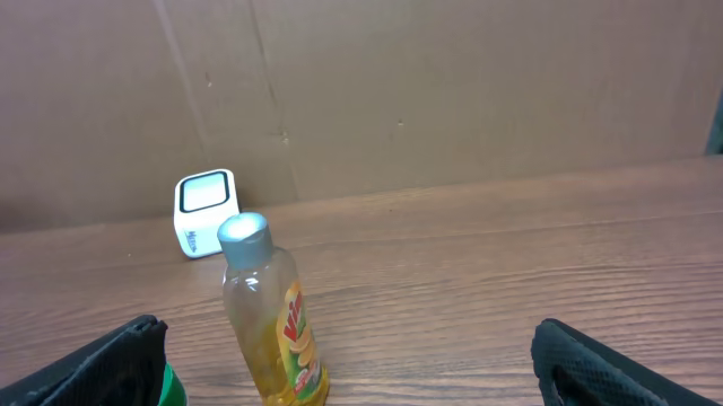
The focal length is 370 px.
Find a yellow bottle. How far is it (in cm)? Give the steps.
Position in the image: (264, 303)
Endpoints: (232, 324), (303, 302)
Apparent size = sqrt((303 - 232)**2 + (324 - 302)**2) = 74 px
True size ~ 4.8 cm
Depth = focal length * true size / apparent size = 370 * 4.8 / 74 = 24.0 cm
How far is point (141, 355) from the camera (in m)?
0.085
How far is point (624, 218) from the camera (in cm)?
45.6
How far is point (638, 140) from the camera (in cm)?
57.7
